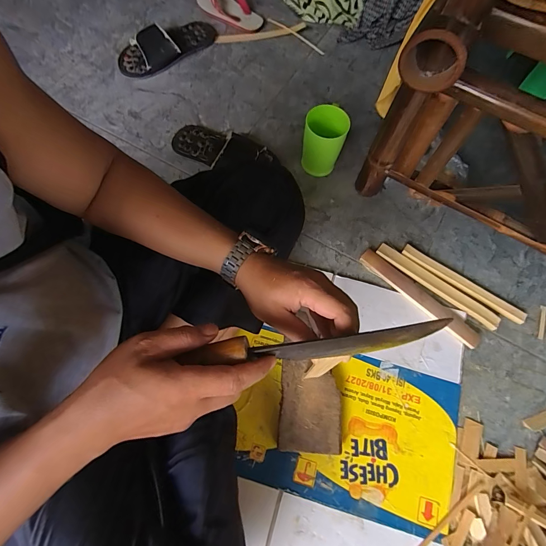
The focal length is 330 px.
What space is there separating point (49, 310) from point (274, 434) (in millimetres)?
418

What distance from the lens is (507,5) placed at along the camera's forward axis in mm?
437

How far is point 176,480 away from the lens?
1.375 feet

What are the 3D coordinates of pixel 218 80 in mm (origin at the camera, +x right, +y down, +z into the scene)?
(-146, -512, 873)

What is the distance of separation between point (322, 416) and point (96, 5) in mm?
1243

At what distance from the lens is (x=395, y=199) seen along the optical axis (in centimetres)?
75.4

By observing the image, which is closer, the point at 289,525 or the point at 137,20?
the point at 289,525

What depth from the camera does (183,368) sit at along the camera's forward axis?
0.27 metres

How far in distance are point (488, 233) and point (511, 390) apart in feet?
1.09

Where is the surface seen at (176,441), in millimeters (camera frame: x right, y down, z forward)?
(-134, 234, 453)

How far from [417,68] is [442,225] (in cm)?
37.4

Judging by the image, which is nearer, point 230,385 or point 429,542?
point 230,385

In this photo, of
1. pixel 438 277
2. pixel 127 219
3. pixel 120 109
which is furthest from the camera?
pixel 120 109

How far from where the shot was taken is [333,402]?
57.3 centimetres

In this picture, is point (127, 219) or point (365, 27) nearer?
point (127, 219)

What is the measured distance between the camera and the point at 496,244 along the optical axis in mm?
730

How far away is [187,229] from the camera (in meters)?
0.38

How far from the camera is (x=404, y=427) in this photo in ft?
1.93

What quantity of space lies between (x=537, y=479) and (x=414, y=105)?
2.187 feet

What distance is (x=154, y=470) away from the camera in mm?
421

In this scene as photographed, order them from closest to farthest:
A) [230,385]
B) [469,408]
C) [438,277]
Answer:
[230,385]
[469,408]
[438,277]

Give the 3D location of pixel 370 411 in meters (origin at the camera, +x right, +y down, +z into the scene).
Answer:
(0.177, 0.252, 0.596)

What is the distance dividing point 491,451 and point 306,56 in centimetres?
103.1
